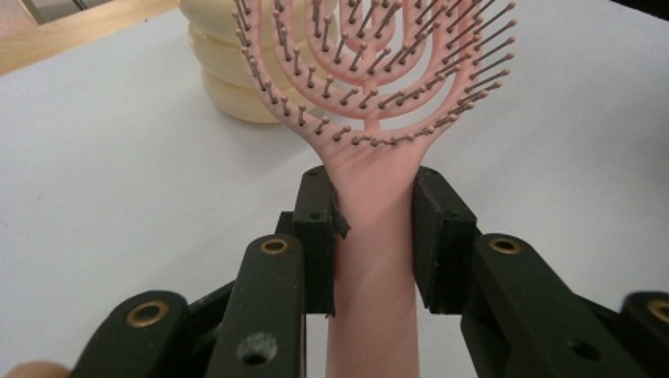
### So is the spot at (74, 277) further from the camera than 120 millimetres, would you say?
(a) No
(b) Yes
b

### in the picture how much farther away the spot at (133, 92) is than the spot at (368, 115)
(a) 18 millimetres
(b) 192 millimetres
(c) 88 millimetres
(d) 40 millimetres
b

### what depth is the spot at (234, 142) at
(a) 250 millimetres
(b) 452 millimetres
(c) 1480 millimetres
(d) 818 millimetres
a

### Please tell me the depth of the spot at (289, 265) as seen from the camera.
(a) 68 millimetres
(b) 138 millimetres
a

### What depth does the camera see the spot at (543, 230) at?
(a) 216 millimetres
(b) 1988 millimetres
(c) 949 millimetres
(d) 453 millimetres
a

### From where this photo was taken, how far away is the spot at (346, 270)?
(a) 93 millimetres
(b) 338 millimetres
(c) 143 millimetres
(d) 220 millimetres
a

